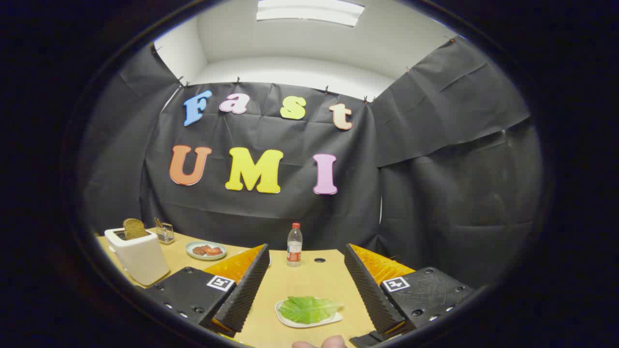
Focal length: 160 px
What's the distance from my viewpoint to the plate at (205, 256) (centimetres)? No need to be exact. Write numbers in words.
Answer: forty-five centimetres
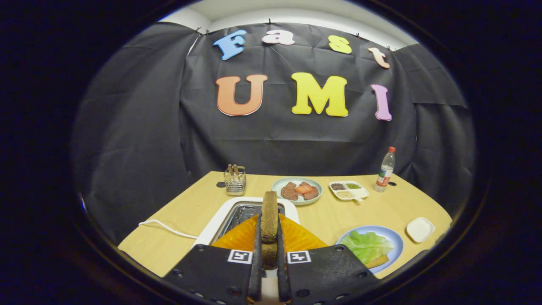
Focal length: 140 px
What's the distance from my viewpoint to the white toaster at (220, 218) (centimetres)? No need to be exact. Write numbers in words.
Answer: fifteen centimetres
